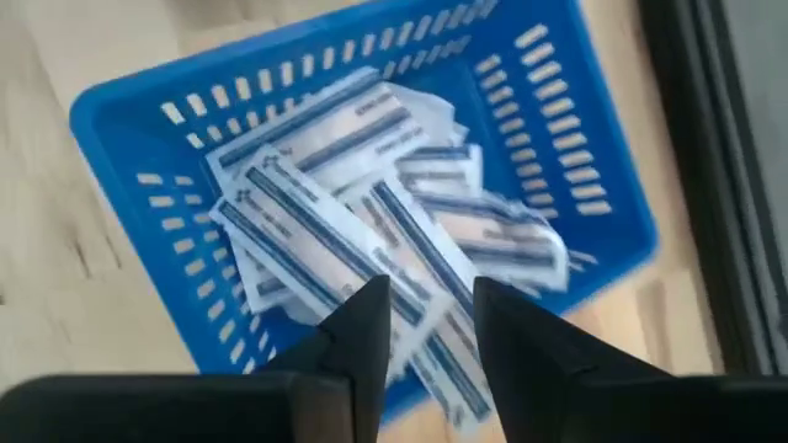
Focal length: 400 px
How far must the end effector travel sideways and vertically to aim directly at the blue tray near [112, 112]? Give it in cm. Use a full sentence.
To point right at the blue tray near [112, 112], I need to shift 8.2 centimeters left and 4.6 centimeters up.
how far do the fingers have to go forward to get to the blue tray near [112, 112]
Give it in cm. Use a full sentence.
The forward distance from the fingertips along the tool axis to the blue tray near [112, 112] is 0.7 centimeters.
